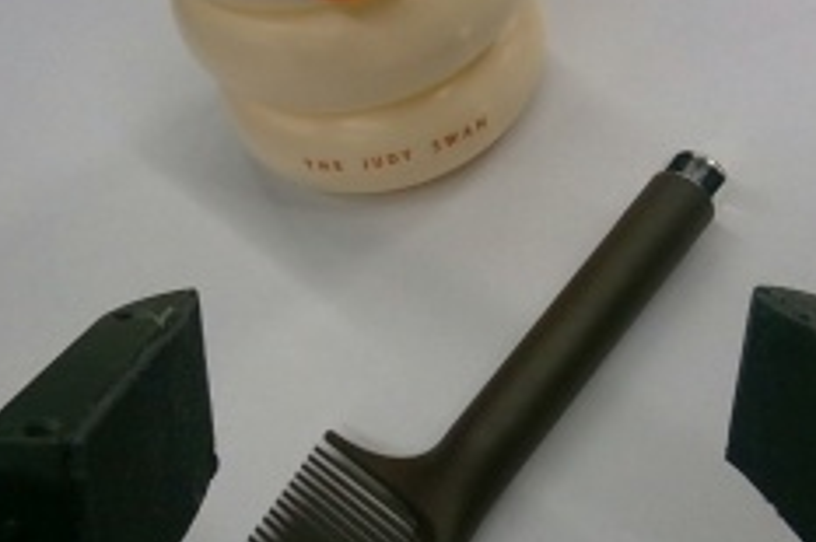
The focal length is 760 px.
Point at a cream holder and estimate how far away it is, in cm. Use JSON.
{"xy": [365, 33], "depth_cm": 18.1}
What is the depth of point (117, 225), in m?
0.248
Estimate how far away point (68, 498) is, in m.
0.071
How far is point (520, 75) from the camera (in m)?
0.216
